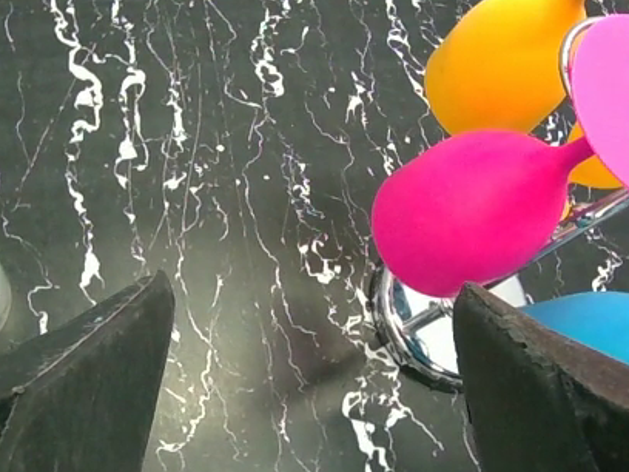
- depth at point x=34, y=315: 44.3 centimeters
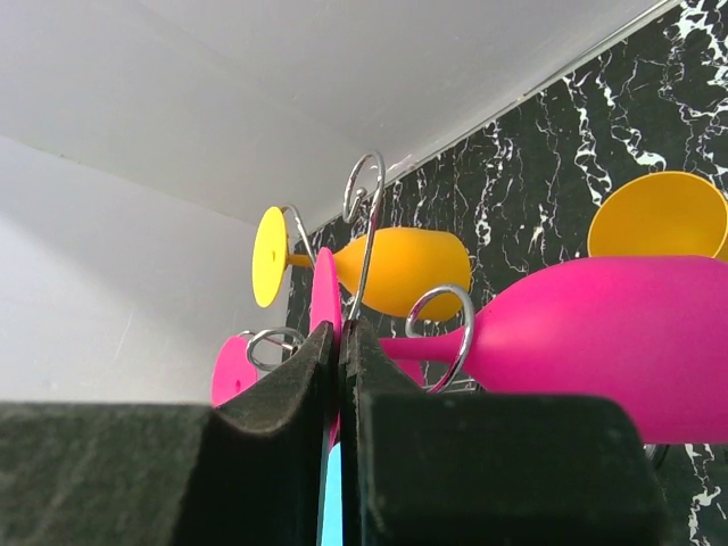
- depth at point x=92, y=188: 87.7 centimeters
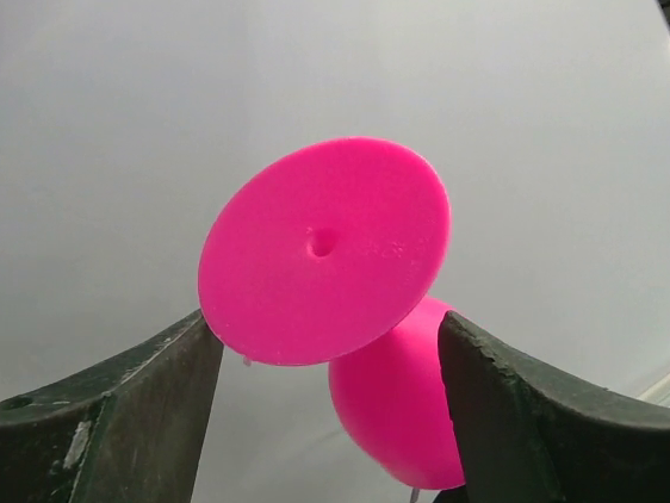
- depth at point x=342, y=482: 58.6 centimeters
